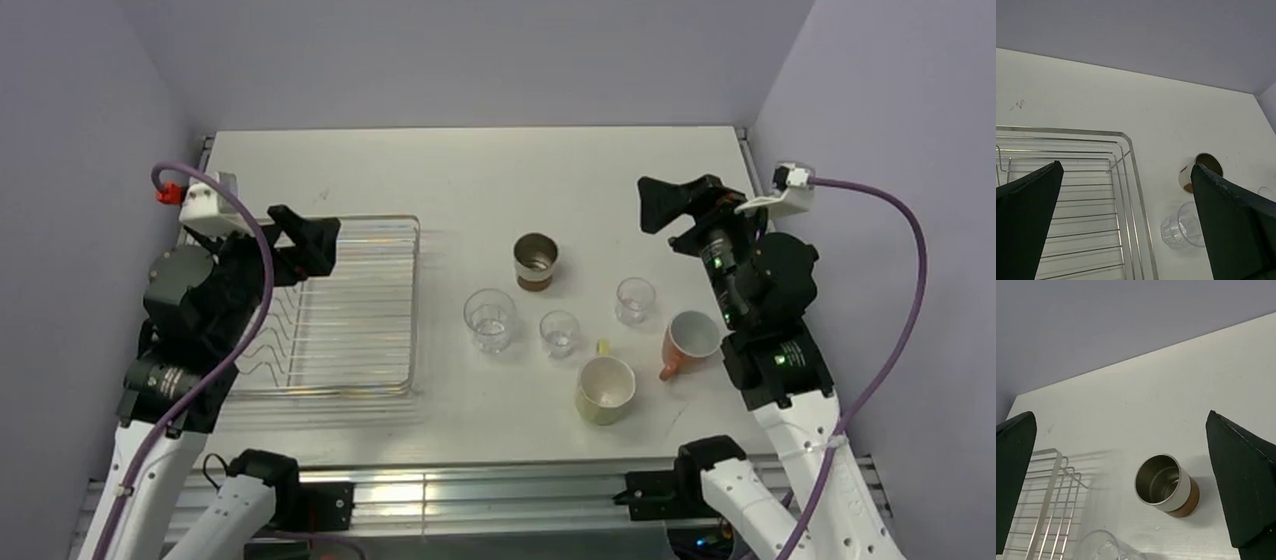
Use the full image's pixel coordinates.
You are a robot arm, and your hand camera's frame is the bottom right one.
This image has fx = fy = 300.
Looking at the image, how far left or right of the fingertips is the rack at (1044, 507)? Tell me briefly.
13.8cm to the left.
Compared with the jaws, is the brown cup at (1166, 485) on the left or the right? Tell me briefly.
From what I can see, right.
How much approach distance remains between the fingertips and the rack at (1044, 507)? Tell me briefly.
I'd say 7.6cm.
